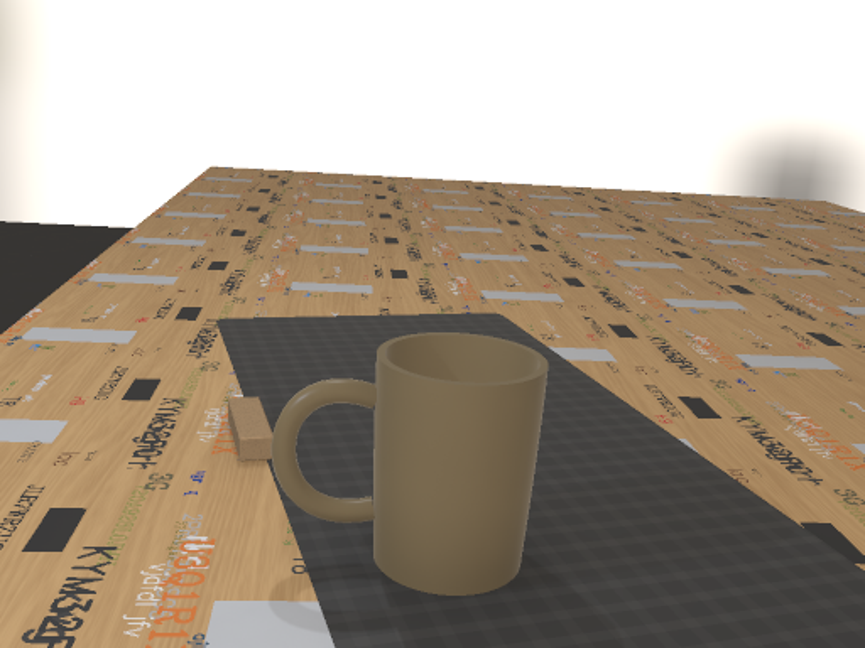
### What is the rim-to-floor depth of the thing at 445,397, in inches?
3.4 in

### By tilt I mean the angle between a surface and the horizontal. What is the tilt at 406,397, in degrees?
89°

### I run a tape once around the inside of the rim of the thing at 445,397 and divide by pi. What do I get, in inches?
2.5 in

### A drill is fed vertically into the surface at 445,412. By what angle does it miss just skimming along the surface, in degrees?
1°

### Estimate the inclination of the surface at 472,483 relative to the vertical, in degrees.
2°

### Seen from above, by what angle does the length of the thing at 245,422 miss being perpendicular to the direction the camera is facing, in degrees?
72°

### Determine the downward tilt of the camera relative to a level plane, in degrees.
16°

